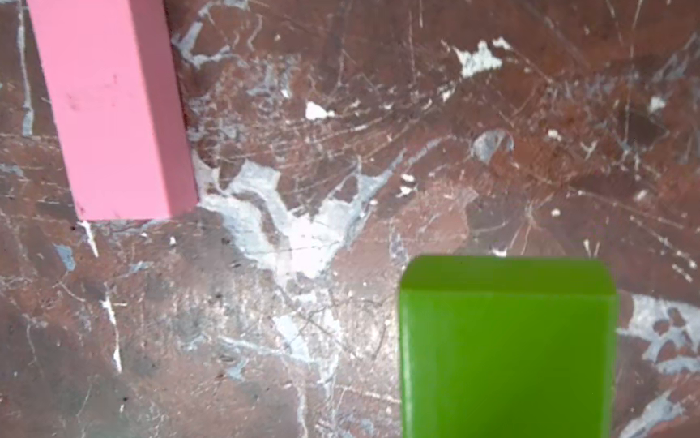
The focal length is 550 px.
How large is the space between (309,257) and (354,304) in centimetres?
2.0

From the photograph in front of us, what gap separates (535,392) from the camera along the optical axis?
0.071 metres

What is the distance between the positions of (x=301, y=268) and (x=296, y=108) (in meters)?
0.047

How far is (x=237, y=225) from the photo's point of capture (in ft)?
0.616

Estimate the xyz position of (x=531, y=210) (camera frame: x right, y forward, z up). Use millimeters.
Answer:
(55, 157, 2)

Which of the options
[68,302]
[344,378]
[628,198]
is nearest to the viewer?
[628,198]

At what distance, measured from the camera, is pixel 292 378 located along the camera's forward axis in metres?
0.198

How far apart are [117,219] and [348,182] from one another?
0.216 feet

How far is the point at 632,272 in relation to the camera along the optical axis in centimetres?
15.2

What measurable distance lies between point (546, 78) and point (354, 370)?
0.108m

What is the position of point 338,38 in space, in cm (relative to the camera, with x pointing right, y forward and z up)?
(-0.2, 16.2, 4.8)

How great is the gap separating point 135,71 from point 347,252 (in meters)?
0.073

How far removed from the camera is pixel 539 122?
15.0cm

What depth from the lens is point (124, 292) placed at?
0.681 ft

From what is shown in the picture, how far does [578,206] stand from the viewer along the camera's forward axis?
0.152m

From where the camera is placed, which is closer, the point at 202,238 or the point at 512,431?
the point at 512,431

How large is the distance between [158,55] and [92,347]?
101mm

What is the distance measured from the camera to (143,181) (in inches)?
6.90

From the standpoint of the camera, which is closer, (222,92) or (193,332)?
(222,92)

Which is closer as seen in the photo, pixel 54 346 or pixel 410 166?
pixel 410 166

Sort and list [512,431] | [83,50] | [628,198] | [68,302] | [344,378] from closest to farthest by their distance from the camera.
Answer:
1. [512,431]
2. [628,198]
3. [83,50]
4. [344,378]
5. [68,302]

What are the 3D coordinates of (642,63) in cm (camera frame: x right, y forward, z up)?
(8.0, 13.6, 4.1)

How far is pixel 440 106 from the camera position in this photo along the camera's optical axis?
15.8cm
